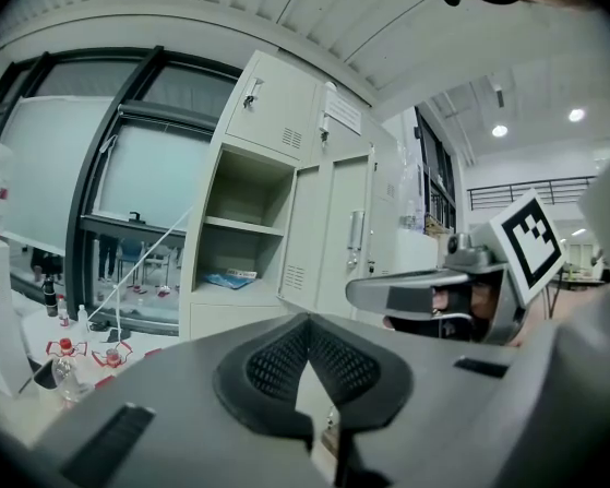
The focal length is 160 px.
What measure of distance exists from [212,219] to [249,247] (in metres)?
0.41

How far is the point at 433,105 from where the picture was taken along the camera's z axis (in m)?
2.66

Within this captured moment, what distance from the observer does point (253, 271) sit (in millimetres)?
868

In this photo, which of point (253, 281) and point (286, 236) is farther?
point (253, 281)

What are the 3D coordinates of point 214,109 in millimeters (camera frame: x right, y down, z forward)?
(-754, -1090, 1007)

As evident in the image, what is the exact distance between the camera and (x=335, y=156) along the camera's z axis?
594mm

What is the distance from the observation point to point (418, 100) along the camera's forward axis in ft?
3.54

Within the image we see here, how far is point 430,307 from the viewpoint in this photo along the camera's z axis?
102mm

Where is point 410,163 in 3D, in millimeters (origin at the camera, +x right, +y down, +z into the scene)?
(821, -617, 1054)

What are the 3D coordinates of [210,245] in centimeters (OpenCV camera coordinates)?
(-46.9, 1.0, 75.4)

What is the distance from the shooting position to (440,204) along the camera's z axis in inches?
125.27

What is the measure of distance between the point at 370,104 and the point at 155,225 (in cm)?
226.9

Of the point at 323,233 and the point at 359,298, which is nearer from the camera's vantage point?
the point at 359,298

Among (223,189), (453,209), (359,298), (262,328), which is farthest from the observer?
(453,209)

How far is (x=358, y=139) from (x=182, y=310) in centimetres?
92.6

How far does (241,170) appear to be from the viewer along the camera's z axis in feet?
1.99

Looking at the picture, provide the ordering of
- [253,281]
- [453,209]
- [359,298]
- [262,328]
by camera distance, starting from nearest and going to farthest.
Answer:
[262,328] → [359,298] → [253,281] → [453,209]

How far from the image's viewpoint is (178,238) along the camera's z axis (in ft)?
2.94

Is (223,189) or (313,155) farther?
(223,189)

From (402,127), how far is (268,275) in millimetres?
2520

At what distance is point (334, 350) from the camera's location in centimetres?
8.2

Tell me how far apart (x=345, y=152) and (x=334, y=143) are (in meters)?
0.06

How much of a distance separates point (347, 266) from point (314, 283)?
9.7 cm
